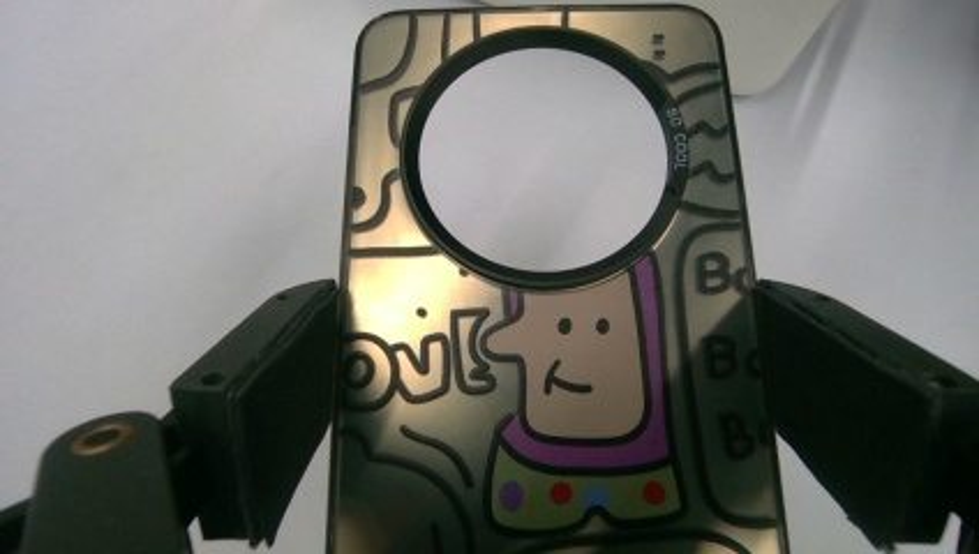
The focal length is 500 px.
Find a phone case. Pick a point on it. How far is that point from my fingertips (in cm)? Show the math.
Where the fingertips would meet: at (532, 310), depth ≈ 11.4 cm
Phone case: at (552, 428), depth ≈ 8.1 cm
Forward = object depth − fingertip depth = 8.1 − 11.4 = -3.3 cm
Right of the fingertips ≈ 0.1 cm
Down from the fingertips ≈ 1.7 cm
Distance = √(forward² + right² + down²) = √((-3.3)² + 0.1² + 1.7²) = 3.7 cm
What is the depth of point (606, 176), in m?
0.220
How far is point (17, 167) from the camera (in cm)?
22.0
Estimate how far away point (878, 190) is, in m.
0.220
